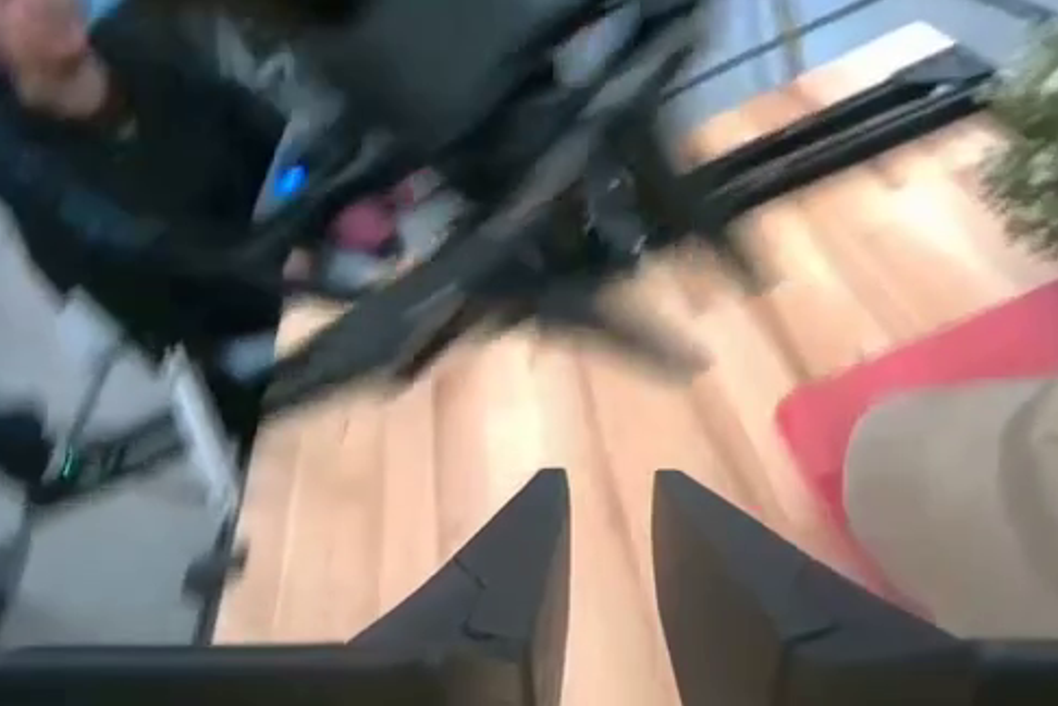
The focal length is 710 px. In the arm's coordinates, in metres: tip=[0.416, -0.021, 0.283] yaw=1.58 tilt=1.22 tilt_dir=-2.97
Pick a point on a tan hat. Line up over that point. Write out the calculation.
Tan hat: pixel (1048, 493)
Spot straight below the gripper: below the image
Offset right in the image: about 0.114 m
Offset up in the image: about 0.101 m
Image right, in the arm's axes = (cos(yaw), sin(yaw)) = (cos(1.58), sin(1.58)) = (-0.009, 1.000)
Image up, in the arm's axes = (-sin(yaw), cos(yaw)) = (-1.000, -0.009)
Move = offset right * image right + offset up * image up = 0.114 * (-0.009, 1.000) + 0.101 * (-1.000, -0.009) = (-0.102, 0.113) m
New position = tip + move = (0.416, -0.021) + (-0.102, 0.113) = (0.314, 0.092) m
Distance to move = sqrt((-0.102)^2 + 0.113^2) = 0.152 m
Lined up already (within 0.02 m)? 0.152 >= 0.02, so no
